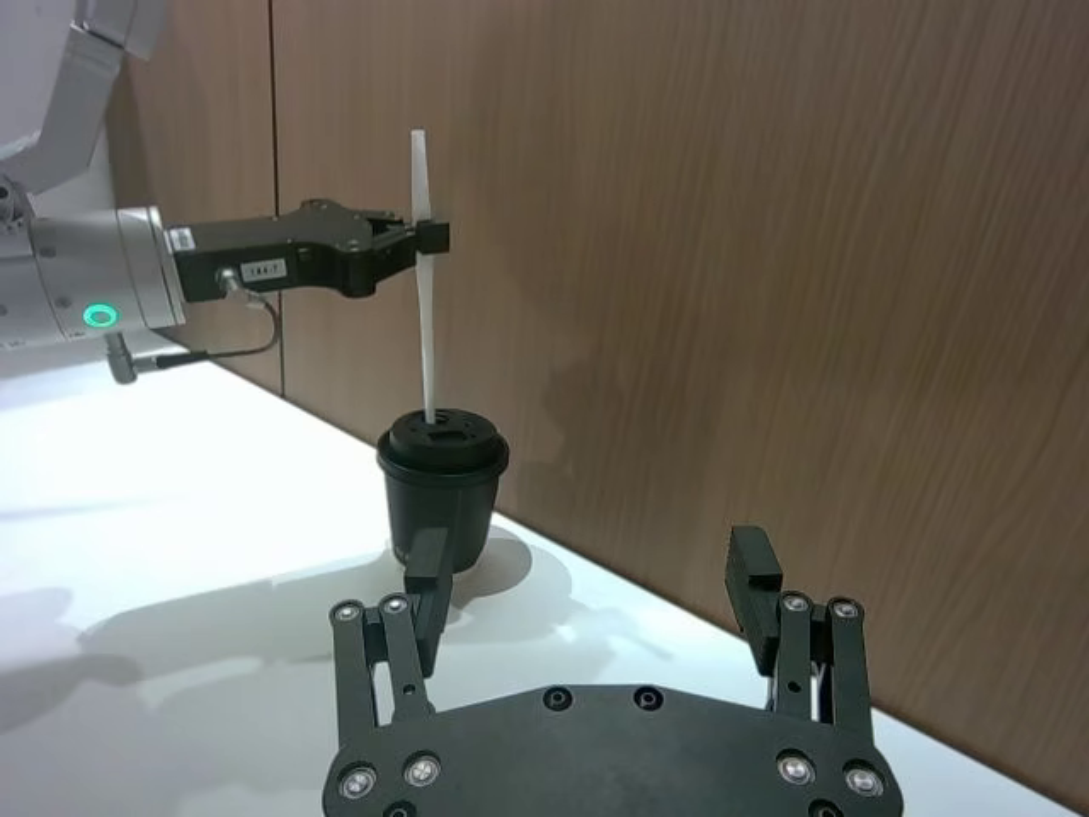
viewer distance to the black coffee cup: 42.5 cm.
